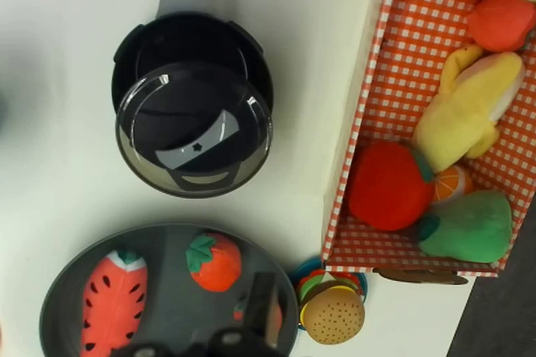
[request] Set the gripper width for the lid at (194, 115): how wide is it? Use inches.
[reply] 4.3 inches
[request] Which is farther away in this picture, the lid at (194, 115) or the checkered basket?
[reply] the checkered basket
